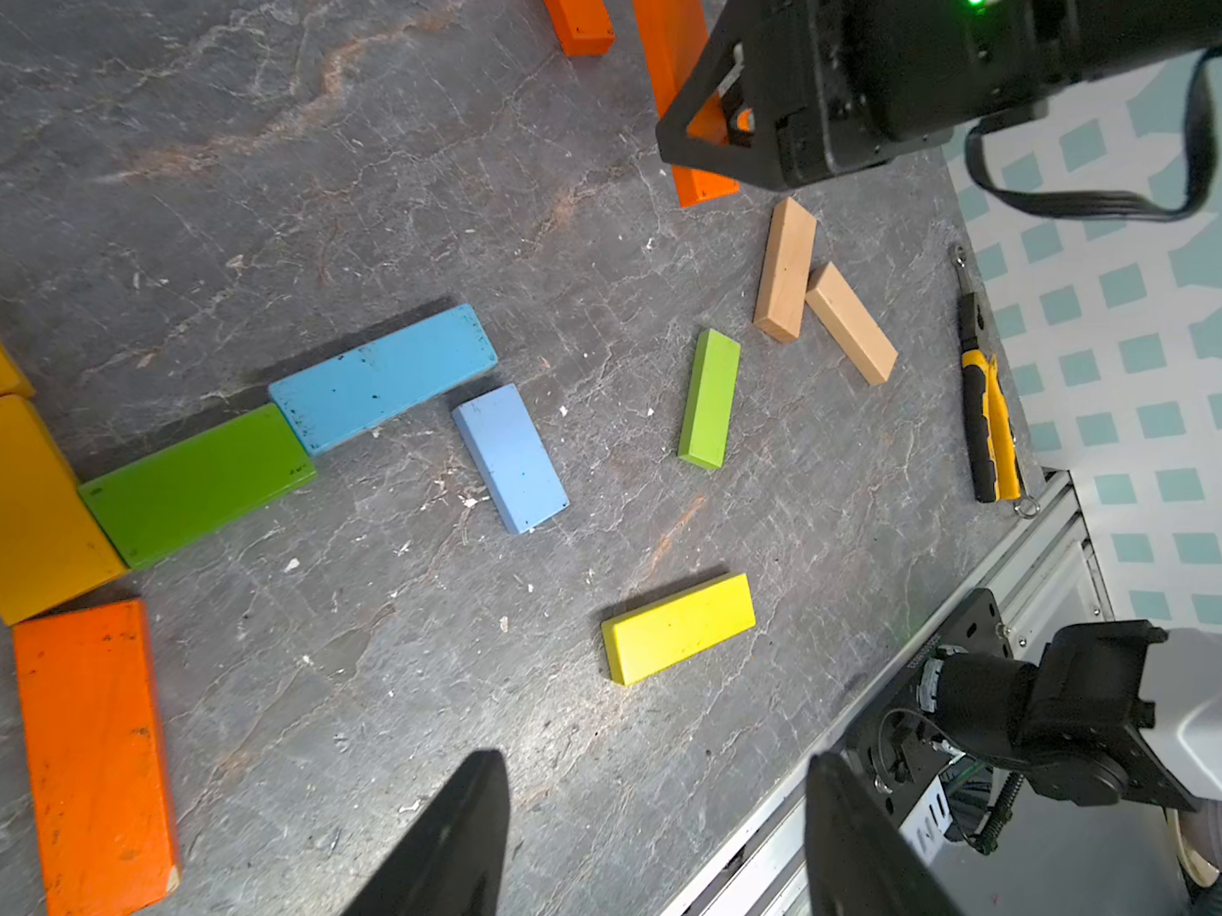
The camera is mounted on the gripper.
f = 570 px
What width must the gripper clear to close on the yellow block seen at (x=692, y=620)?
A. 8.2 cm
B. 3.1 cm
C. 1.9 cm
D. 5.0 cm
B
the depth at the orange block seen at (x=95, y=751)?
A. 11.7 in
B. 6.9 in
B
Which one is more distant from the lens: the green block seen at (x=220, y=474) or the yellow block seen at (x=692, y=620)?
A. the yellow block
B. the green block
A
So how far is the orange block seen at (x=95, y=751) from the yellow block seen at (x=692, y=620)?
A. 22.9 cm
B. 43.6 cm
A
